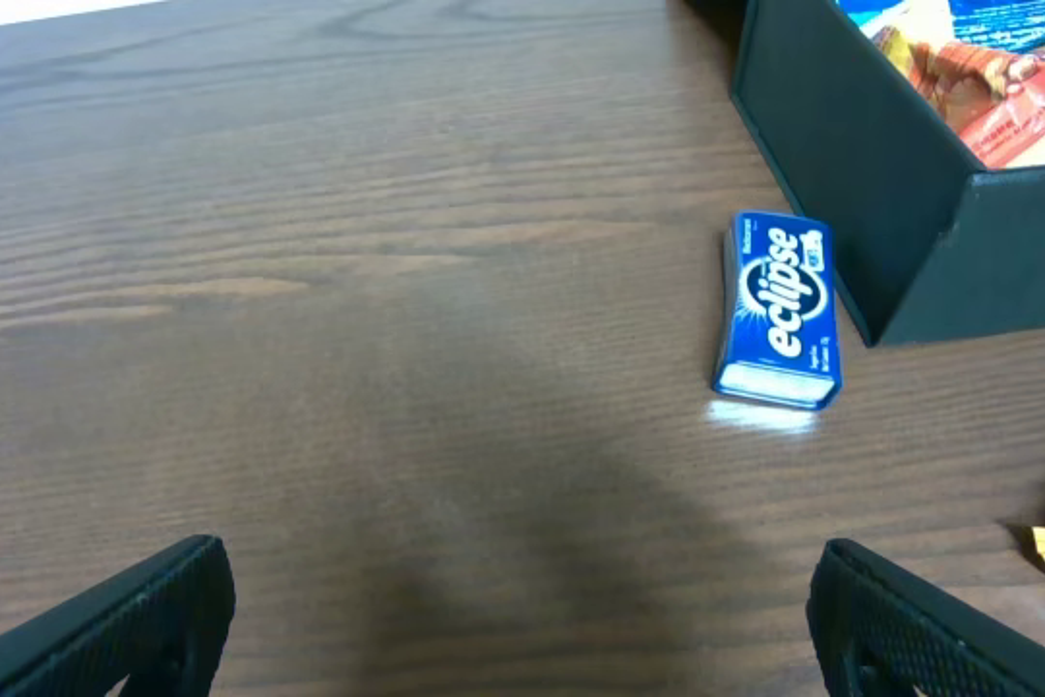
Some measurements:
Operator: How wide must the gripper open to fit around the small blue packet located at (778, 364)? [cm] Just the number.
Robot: 3.8
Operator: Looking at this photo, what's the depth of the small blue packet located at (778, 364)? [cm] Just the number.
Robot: 21.0
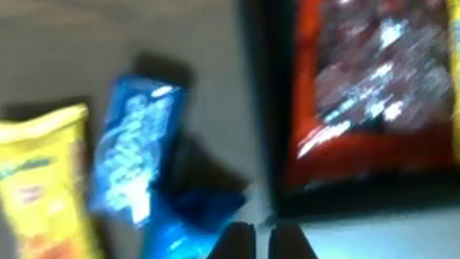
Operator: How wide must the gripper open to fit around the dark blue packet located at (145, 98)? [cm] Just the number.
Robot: 3.6
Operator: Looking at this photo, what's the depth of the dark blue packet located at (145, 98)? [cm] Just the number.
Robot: 29.6
